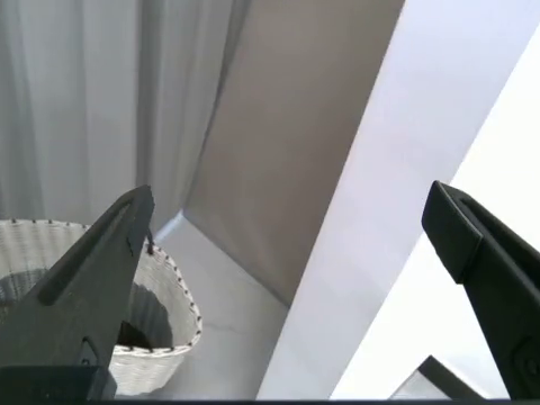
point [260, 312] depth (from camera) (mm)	1389
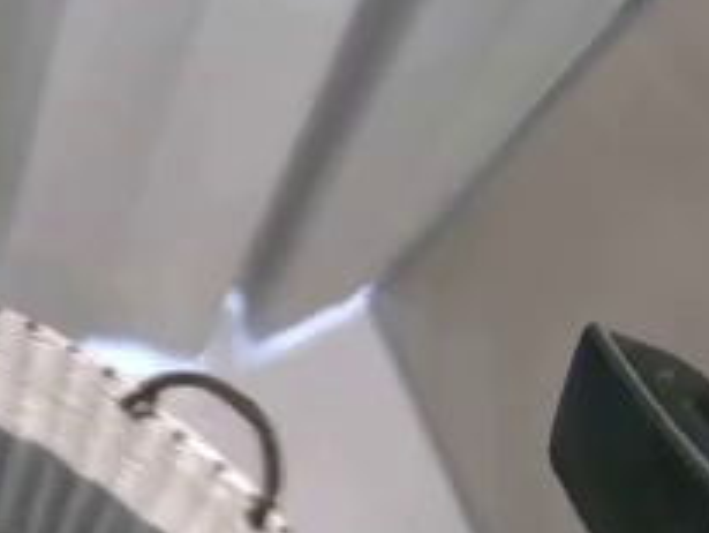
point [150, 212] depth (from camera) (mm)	1316
